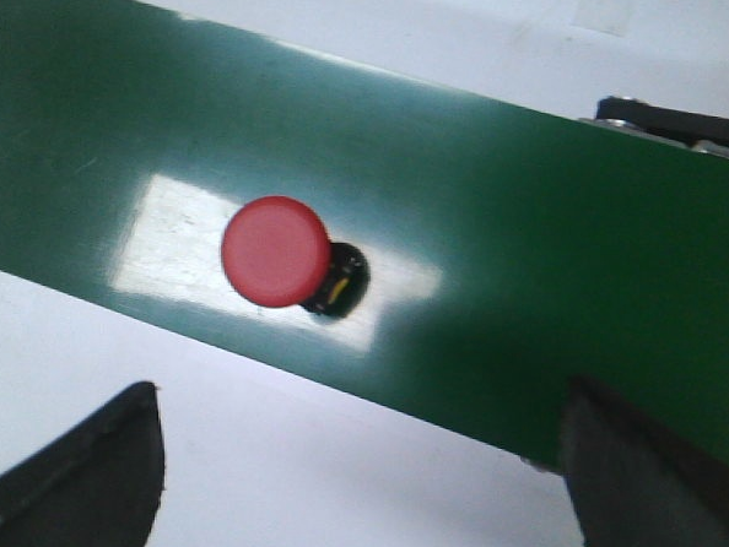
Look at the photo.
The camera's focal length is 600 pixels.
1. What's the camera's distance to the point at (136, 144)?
It's 28.7 cm away.
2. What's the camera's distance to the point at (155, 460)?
It's 11.0 cm away.
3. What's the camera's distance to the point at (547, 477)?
It's 32.7 cm away.
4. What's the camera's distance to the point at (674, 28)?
It's 33.7 cm away.
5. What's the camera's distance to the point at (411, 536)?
It's 33.1 cm away.
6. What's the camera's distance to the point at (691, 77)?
It's 33.3 cm away.
